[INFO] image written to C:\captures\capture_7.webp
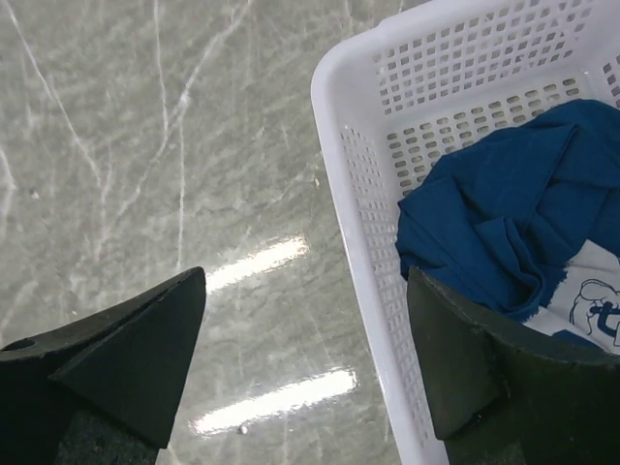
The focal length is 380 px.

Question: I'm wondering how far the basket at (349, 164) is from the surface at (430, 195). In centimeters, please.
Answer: 8.0 cm

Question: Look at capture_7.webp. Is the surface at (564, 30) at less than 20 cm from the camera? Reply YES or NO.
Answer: NO

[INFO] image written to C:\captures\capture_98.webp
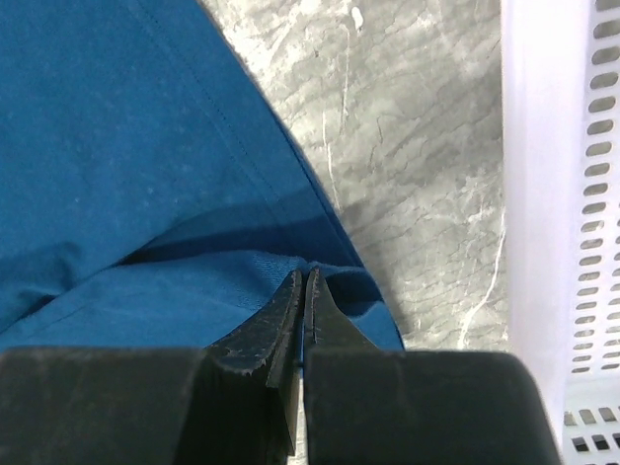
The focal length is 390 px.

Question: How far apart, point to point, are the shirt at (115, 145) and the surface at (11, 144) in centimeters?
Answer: 5.3 cm

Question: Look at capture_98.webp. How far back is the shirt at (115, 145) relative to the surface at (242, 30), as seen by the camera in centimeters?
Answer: 2.5 cm

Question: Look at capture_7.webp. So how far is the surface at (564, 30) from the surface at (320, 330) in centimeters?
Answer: 32.4 cm

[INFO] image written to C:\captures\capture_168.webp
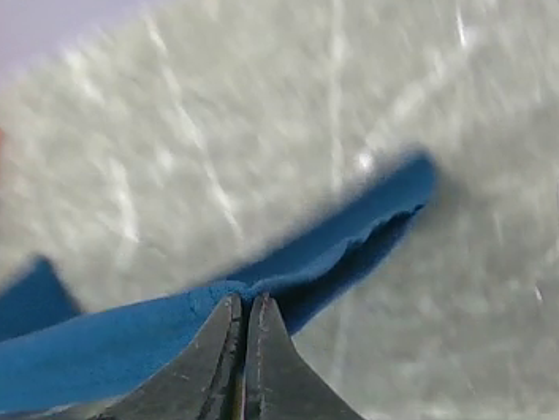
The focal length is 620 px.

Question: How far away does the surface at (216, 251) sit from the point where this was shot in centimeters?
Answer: 61.5 cm

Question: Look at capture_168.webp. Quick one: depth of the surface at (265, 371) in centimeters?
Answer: 9.5 cm

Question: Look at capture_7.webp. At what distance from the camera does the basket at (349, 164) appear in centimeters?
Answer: 28.6 cm

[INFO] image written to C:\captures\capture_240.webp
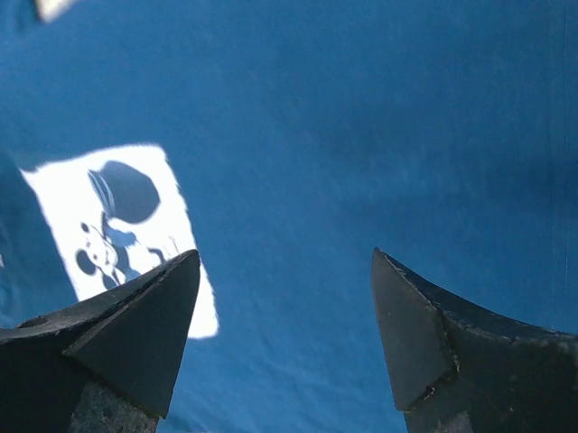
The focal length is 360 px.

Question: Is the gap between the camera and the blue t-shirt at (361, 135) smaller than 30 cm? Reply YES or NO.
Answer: YES

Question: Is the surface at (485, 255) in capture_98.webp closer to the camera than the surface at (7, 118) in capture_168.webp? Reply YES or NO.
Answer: YES

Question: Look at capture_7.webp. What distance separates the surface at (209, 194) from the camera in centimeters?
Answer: 41.4 cm

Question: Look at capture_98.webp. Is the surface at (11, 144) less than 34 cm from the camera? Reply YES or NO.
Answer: YES

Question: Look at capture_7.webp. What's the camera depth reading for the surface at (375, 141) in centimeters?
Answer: 36.2 cm

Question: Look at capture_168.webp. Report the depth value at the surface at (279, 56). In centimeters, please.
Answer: 62.8 cm

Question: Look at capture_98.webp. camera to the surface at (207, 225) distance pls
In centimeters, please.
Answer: 20.2 cm

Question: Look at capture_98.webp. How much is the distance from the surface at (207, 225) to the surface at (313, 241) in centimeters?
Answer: 5.5 cm

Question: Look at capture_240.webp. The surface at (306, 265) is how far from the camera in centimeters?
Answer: 25.6 cm

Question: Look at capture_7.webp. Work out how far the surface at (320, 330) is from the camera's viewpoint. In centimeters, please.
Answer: 37.6 cm

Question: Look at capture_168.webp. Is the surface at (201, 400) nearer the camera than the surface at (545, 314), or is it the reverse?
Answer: the surface at (201, 400)

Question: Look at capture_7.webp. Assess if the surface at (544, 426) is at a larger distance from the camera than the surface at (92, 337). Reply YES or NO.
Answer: NO

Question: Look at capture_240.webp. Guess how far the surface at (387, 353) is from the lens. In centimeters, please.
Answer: 12.1 cm

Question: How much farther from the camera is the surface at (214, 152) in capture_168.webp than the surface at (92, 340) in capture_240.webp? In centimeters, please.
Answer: 56.7 cm

